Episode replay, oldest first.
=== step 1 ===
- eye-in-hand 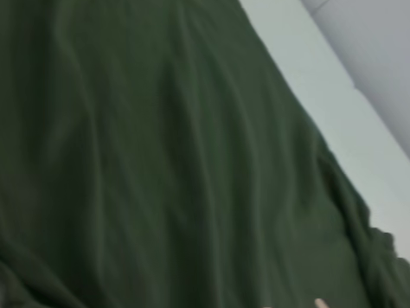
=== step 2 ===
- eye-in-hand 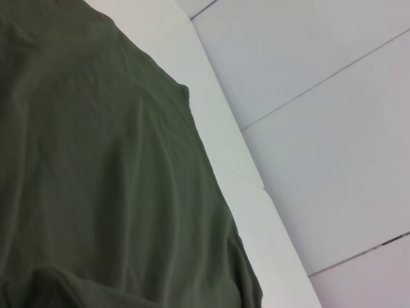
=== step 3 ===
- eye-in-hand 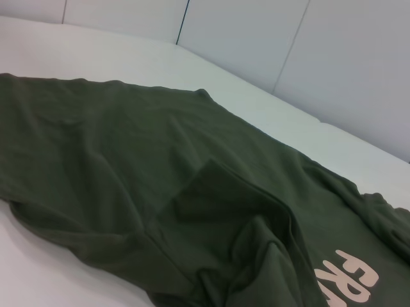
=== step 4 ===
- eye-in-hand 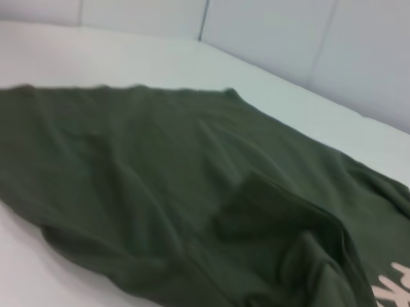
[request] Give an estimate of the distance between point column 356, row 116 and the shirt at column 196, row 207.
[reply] 628 millimeters
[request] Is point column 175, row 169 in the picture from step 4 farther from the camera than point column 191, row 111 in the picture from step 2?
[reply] no
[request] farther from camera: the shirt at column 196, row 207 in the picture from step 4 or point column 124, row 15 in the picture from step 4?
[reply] point column 124, row 15 in the picture from step 4
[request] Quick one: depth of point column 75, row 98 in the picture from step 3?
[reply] 561 millimeters
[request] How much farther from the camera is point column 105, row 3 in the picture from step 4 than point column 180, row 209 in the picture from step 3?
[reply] 728 millimeters
